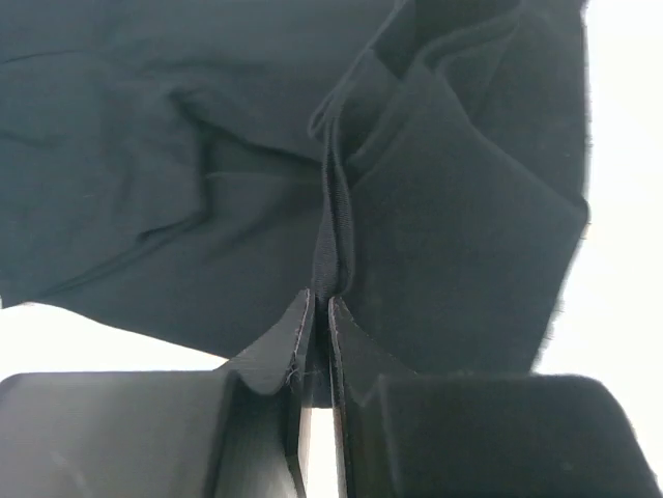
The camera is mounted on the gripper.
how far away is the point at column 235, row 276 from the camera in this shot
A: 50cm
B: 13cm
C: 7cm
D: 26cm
D
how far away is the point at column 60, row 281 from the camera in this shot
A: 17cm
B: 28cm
B
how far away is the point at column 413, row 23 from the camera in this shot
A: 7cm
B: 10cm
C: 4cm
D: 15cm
D
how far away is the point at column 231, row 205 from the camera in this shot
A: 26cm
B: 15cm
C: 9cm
A
